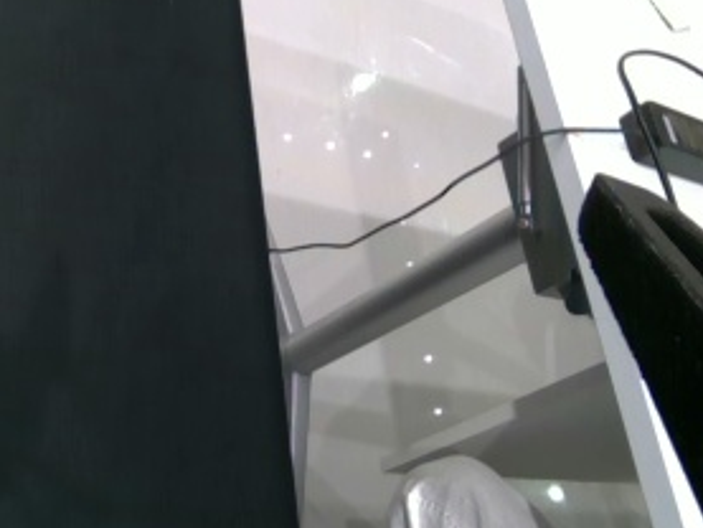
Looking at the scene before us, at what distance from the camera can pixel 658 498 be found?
615mm

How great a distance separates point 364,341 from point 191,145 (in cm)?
60.1

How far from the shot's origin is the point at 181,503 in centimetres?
38.5

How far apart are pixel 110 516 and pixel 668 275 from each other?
311 millimetres

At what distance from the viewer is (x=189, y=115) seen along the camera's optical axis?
1.578 ft

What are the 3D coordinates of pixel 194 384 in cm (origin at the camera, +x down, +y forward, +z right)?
(6.1, 41.3, -8.1)

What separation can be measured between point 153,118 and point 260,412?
17.8cm

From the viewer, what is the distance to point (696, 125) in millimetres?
810

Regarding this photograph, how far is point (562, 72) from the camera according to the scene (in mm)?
774

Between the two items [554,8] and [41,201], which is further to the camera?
[554,8]

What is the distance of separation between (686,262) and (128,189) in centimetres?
36.3

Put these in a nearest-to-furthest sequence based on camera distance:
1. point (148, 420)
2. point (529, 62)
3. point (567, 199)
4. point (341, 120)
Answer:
1. point (148, 420)
2. point (567, 199)
3. point (529, 62)
4. point (341, 120)

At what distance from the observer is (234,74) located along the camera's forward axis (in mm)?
517

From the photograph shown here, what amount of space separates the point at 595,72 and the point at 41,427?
2.079ft

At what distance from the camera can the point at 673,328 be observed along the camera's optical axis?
0.109 meters

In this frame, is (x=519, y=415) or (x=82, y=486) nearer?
(x=82, y=486)

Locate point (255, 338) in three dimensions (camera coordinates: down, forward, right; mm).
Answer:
(41, 448, -54)

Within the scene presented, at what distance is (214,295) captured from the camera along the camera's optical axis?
17.43 inches

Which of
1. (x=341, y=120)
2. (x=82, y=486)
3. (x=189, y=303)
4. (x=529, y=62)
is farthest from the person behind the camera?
(x=341, y=120)

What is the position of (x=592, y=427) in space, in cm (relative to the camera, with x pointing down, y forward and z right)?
(17.9, 97.5, 25.5)

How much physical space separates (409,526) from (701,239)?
0.810 m

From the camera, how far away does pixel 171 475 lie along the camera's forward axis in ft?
1.267

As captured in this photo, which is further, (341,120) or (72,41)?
(341,120)
